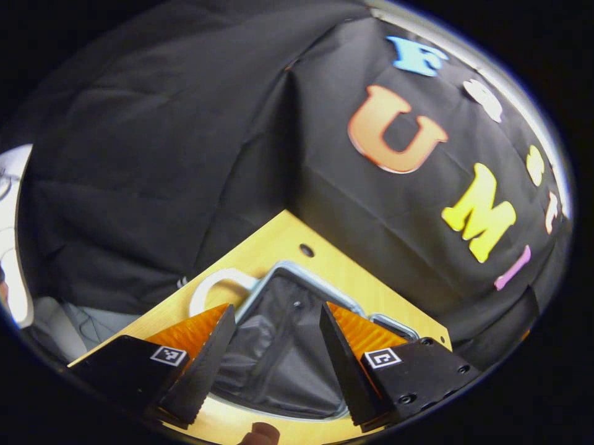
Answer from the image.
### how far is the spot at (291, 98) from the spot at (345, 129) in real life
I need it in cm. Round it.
Roughly 21 centimetres in a straight line.

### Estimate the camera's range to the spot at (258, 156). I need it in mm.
Roughly 625 millimetres.

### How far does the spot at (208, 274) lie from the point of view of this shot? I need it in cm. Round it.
It's about 28 centimetres away.

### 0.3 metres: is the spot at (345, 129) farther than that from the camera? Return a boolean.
True

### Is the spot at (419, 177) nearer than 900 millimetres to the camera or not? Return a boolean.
True

